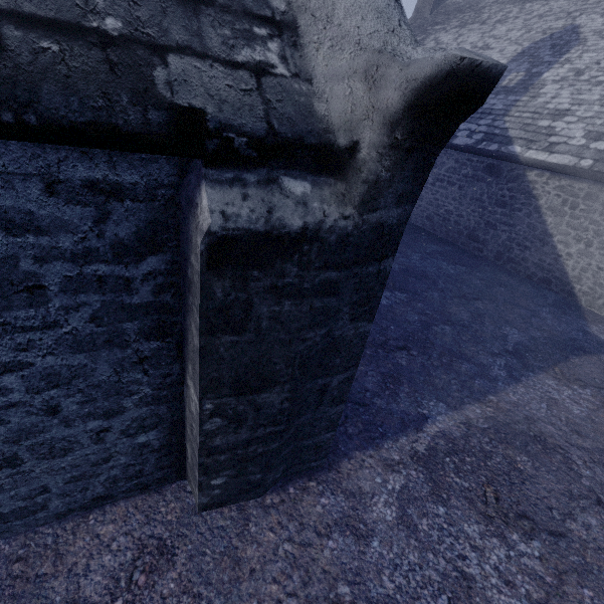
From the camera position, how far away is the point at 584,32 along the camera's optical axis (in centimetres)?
1063

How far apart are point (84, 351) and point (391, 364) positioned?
403 cm

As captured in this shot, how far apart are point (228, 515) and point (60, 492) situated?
50.3 inches

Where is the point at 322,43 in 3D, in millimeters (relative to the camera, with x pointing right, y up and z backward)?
(102, 1338, -1692)

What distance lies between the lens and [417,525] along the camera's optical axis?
9.51ft

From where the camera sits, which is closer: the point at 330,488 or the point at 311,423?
the point at 311,423

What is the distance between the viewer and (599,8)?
434 inches

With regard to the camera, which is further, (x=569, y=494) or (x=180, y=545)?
(x=569, y=494)

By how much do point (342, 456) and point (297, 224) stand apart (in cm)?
269

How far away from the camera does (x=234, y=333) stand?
5.91 ft

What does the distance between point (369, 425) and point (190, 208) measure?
322cm

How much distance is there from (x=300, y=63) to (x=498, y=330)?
20.7 feet

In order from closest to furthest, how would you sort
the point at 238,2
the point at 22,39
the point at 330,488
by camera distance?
the point at 22,39, the point at 238,2, the point at 330,488

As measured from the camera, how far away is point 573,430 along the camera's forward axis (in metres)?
4.31

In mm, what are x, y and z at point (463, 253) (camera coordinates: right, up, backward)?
(5118, 1527, -10335)

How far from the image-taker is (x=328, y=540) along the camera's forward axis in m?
2.66

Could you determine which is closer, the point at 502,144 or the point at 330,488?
the point at 330,488

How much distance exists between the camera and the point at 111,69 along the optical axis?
1234 mm

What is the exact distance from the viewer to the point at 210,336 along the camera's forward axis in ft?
5.74

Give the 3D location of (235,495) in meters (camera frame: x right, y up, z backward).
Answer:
(-0.57, -1.66, -2.71)

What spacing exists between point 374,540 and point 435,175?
11747mm

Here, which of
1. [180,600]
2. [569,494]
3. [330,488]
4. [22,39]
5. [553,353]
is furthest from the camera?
[553,353]

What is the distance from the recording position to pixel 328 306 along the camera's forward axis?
1973 millimetres
